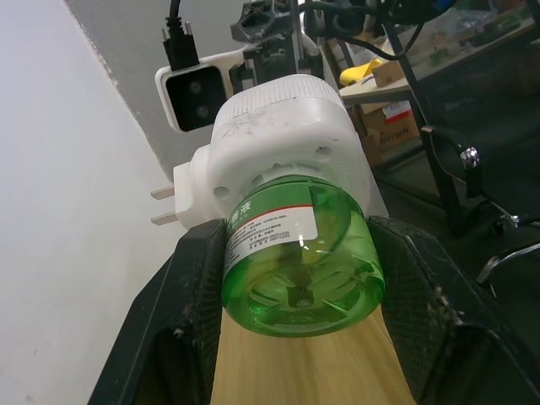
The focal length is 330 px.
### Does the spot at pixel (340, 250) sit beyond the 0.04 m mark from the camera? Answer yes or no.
Yes.

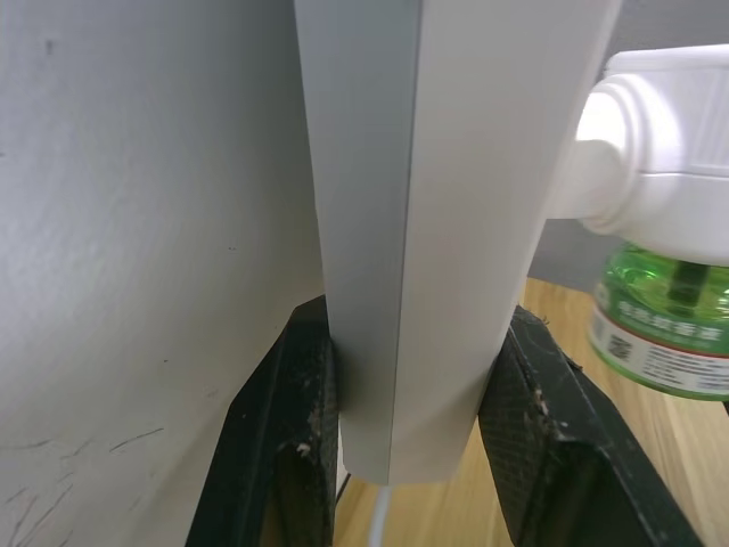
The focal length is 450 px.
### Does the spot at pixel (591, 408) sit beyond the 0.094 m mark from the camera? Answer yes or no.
No.

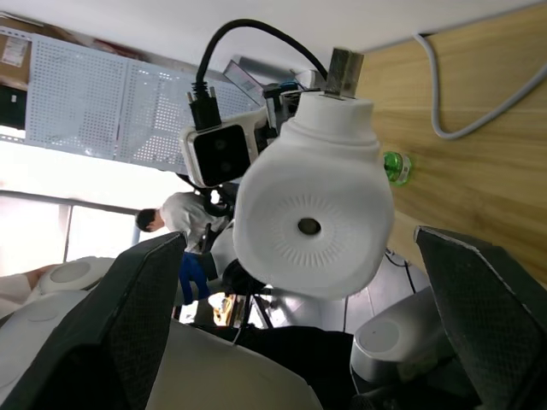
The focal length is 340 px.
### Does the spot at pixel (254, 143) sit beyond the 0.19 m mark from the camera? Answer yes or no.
Yes.

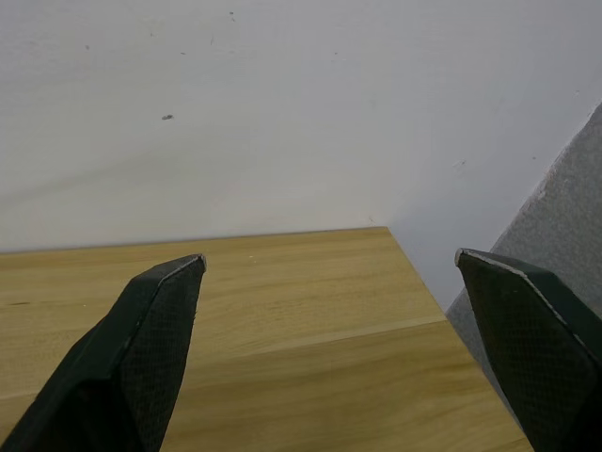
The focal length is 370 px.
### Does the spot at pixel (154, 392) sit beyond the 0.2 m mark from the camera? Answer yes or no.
No.

